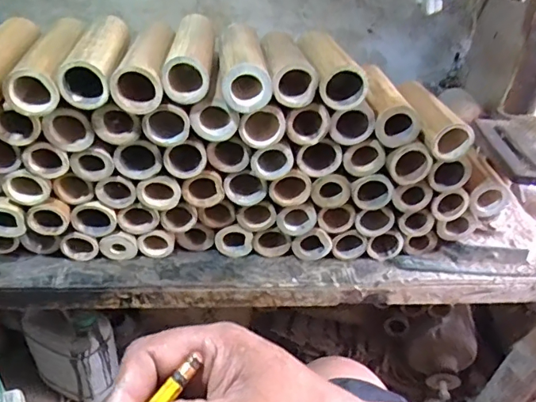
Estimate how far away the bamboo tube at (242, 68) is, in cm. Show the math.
Opposite edges: (238, 23), (249, 113)
Physical span ≈ 11.3 cm
Span in pixels = √((249 - 238)² + (113 - 23)²) = 91 px
Focal length ≈ 490 px
Depth = focal length · physical span / span in pixels = 490 · 11.3 / 91 = 60.8 cm
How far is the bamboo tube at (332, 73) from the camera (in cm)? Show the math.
Opposite edges: (313, 30), (349, 110)
Physical span ≈ 11.0 cm
Span in pixels = √((349 - 313)² + (110 - 30)²) = 88 px
Depth = focal length · physical span / span in pixels = 490 · 11.0 / 88 = 61.2 cm
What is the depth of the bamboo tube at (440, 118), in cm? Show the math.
Opposite edges: (397, 86), (465, 154)
Physical span ≈ 12.9 cm
Span in pixels = √((465 - 397)² + (154 - 86)²) = 96 px
Depth = focal length · physical span / span in pixels = 490 · 12.9 / 96 = 65.8 cm
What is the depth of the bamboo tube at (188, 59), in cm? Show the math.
Opposite edges: (195, 13), (183, 105)
Physical span ≈ 11.3 cm
Span in pixels = √((195 - 183)² + (105 - 13)²) = 93 px
Depth = focal length · physical span / span in pixels = 490 · 11.3 / 93 = 59.5 cm
